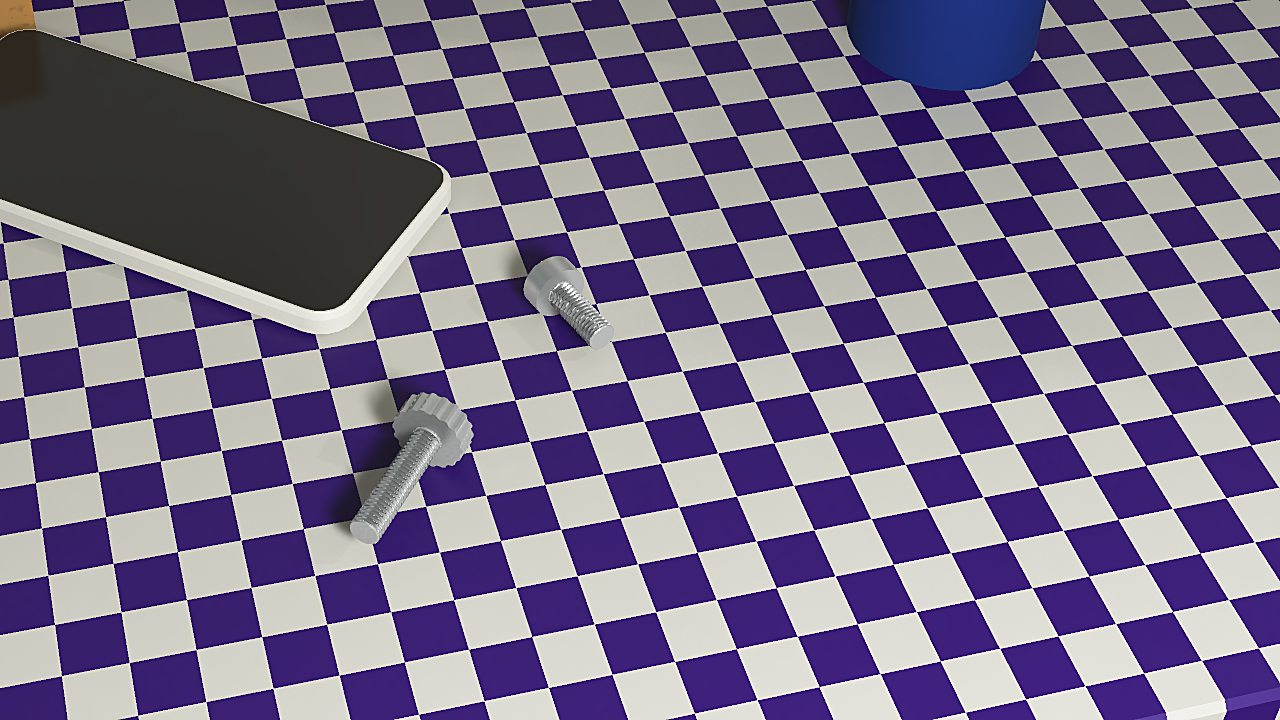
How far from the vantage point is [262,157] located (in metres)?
0.609

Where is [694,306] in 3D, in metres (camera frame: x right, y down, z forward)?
(0.015, -0.015, 0.587)

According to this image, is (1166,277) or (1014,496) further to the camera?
(1166,277)

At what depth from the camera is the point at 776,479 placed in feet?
1.784

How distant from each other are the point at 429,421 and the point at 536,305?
59 mm

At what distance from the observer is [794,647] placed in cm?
50.6

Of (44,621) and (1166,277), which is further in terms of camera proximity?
(1166,277)

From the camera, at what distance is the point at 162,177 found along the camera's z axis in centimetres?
60.1

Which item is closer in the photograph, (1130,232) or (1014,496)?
(1014,496)

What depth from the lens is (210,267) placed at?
0.576 meters

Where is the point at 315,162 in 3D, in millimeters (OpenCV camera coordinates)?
(-91, -56, 609)

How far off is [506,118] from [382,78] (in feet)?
0.136

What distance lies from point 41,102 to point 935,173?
25.9cm

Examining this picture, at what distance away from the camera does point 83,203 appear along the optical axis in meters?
0.591

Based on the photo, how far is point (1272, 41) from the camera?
2.265 feet

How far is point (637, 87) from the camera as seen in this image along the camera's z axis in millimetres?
655
